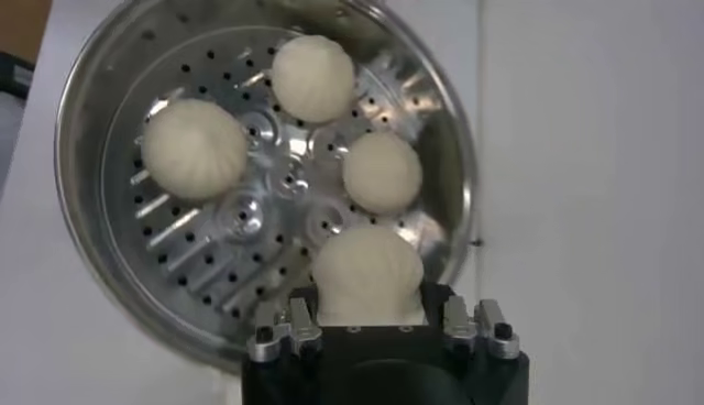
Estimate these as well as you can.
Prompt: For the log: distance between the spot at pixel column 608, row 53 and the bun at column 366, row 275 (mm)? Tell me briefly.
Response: About 578 mm, straight-line.

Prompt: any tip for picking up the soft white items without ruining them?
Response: Grip gently, don't squeeze

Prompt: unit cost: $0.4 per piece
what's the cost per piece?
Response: $0.4

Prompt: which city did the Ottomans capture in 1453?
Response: The Ottomans captured Constantinople in 1453.

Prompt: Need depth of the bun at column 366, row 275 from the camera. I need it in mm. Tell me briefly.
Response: 227 mm or so.

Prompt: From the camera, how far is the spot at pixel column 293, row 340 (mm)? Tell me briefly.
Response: Estimated at 152 mm.

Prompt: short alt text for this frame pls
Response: Gripper above a round pan of pale buns

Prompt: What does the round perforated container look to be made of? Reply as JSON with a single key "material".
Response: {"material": "metal"}

